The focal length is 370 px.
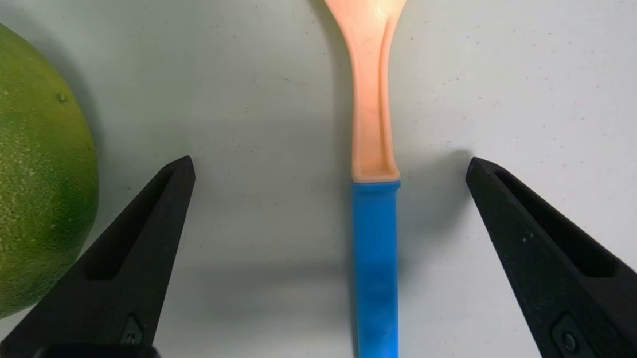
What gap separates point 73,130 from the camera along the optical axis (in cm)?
9.7

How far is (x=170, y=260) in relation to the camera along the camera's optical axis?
101mm

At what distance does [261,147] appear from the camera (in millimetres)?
130

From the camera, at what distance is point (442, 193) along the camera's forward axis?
0.134 m

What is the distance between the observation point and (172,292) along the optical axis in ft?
0.441

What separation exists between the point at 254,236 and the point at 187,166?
0.114 ft

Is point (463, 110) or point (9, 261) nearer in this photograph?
point (9, 261)

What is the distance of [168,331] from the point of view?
136 millimetres

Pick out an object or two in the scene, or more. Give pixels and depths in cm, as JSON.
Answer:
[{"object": "spoon-spatula", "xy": [374, 200], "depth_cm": 12.1}]

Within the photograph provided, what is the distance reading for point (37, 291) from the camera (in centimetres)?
9.4

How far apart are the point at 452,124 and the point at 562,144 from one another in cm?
4.0

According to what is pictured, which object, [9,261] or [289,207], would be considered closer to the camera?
[9,261]

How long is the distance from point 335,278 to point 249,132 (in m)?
0.062

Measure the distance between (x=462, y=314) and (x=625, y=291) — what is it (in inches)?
2.91

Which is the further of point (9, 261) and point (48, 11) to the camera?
point (48, 11)

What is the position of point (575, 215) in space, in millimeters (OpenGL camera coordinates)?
(93, -13, -137)

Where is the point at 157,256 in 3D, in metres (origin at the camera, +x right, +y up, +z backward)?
(-0.040, -0.019, -0.090)

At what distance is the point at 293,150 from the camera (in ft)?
0.428
